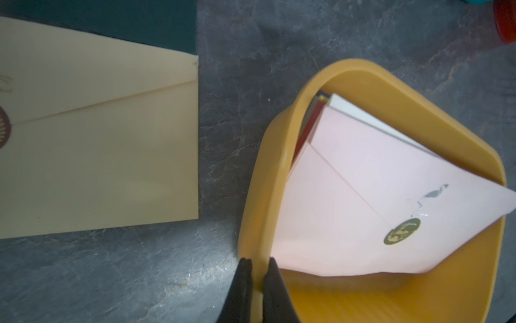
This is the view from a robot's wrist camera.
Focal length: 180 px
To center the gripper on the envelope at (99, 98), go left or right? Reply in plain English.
Easy: left.
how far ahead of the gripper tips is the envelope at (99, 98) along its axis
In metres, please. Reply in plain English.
Around 0.050 m forward.
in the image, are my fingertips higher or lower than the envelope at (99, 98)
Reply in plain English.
The fingertips are lower in the image.
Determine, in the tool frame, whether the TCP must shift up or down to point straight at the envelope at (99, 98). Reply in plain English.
The gripper should go up.
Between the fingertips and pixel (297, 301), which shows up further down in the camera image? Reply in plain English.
In the camera image, pixel (297, 301) appears further down.
